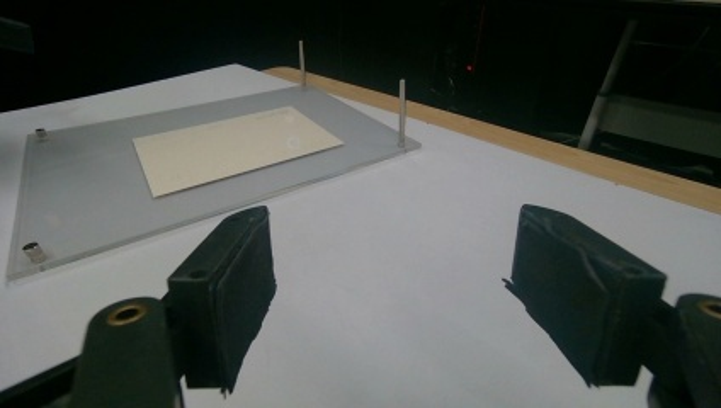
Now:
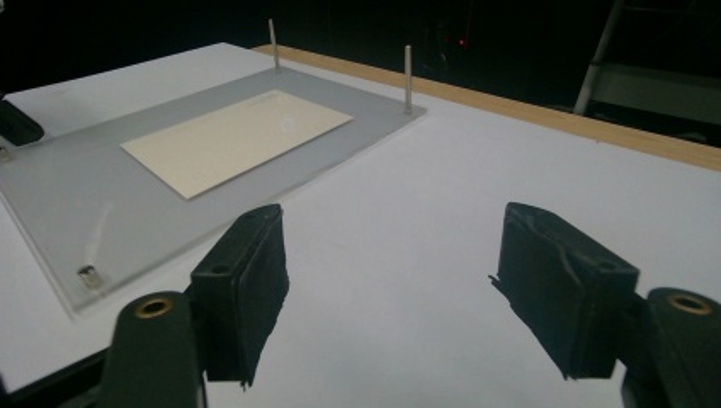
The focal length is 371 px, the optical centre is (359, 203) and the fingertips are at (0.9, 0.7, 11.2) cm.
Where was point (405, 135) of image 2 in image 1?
[403, 161]
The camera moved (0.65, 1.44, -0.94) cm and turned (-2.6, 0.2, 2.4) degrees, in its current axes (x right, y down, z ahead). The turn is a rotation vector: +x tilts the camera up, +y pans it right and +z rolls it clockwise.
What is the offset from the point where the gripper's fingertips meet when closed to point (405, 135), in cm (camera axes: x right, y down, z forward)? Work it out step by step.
In image 1: (403, 161)
Lens distortion: small
Without the rotation = (403, 161) rotated by (2.6, -0.2, -2.4) degrees = (400, 142)
Parallax in y = 142 - 135 = 7 px, too small to triangulate
Estimated depth ≈ 35.5 cm
Right of the camera = (x - centre x) * depth / focal length = (405 - 359) * 35.5 / 371 = 4.4 cm
Down from the camera = (y - centre y) * depth / focal length = (135 - 203) * 35.5 / 371 = -6.5 cm
From the fingertips = (right, down, depth) - fingertips = (4.4, -6.5, 35.5) - (0.9, 0.7, 11.2) = (3.5, -7.2, 24.3) cm
Between the fingers? no
